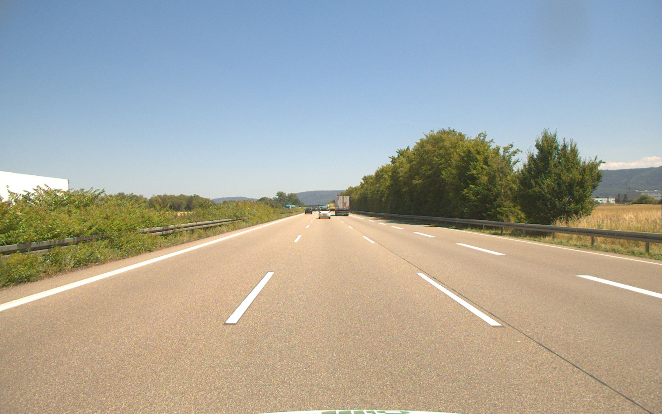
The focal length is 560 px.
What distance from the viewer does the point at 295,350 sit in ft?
19.8

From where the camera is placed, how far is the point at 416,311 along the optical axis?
8367 mm

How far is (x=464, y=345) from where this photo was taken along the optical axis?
6.34m

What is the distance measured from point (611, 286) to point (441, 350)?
680cm

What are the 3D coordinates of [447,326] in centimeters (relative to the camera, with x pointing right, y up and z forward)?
(145, -154, 731)

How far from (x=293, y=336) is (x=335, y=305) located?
2.27 m

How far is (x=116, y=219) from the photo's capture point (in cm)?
1760

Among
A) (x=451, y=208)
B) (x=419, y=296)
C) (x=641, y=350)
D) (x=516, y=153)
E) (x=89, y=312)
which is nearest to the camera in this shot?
(x=641, y=350)

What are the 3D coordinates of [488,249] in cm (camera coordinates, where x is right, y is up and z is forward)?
(584, -169, 2143)

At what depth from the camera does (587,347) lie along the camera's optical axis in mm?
6230

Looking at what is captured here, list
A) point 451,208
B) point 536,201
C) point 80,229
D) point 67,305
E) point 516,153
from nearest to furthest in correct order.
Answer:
1. point 67,305
2. point 80,229
3. point 536,201
4. point 516,153
5. point 451,208

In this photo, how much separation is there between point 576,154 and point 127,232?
26449 millimetres

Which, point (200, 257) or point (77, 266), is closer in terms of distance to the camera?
point (77, 266)

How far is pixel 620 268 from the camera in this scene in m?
14.8

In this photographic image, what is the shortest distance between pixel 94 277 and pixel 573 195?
27.4 meters

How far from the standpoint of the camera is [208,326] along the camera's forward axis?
7.24 m

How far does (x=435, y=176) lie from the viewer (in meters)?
59.4

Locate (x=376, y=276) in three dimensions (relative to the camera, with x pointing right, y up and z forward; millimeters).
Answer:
(910, -1578, 12657)

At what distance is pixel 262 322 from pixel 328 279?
447cm

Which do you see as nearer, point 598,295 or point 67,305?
point 67,305

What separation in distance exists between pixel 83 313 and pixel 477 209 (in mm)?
37740

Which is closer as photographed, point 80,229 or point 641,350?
point 641,350

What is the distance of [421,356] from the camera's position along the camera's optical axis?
5789 millimetres
